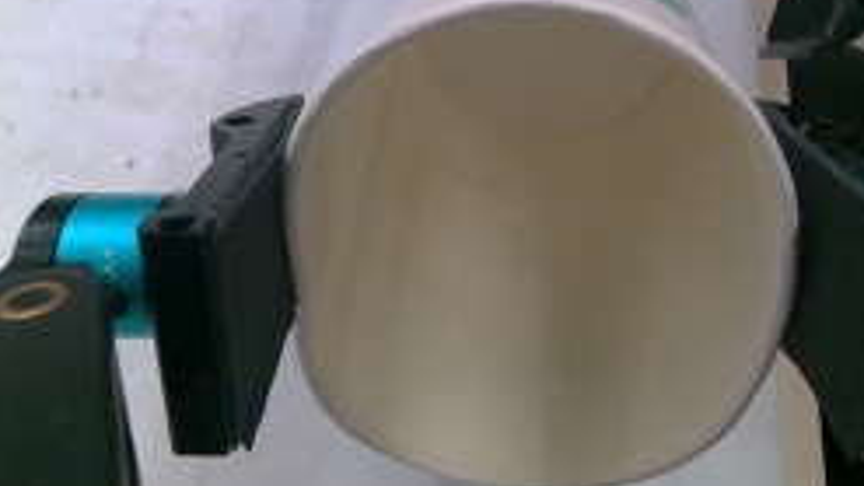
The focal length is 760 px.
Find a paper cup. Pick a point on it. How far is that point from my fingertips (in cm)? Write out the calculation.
Where the fingertips would meet: at (519, 193), depth ≈ 11.4 cm
Paper cup: at (540, 204), depth ≈ 13.8 cm
Ahead = object depth - fingertip depth = 13.8 - 11.4 = 2.4 cm
Right of the fingertips ≈ 0.6 cm
Down from the fingertips ≈ 0.4 cm
Total distance = √(ahead² + right² + down²) = √(2.4² + 0.6² + 0.4²) = 2.5 cm
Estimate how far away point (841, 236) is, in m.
0.080
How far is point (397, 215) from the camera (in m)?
0.120
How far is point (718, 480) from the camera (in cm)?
18.4
